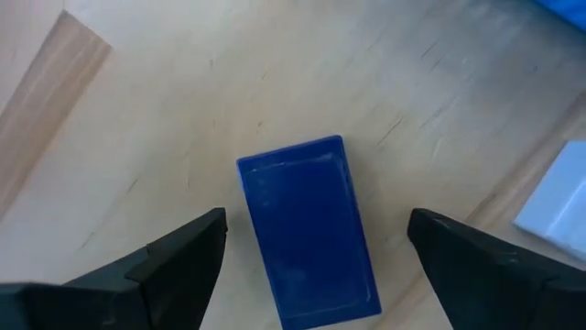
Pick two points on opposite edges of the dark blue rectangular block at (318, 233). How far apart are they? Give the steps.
Actual size ≈ 3.3 cm
Opposite edges: (259, 247), (361, 223)
Apparent size = sqrt((361 - 259)^2 + (247 - 223)^2) = 105 px
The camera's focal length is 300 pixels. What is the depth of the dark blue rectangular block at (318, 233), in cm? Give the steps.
Distance from the camera = focal length * actual size / apparent size = 300 * 3.3 / 105 = 9.4 cm
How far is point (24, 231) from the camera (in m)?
0.116
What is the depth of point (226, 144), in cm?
10.3
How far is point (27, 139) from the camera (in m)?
0.110
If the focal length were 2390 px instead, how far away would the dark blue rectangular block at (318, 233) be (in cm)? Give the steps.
Distance from the camera = focal length * actual size / apparent size = 2390 * 3.3 / 105 = 75.1 cm
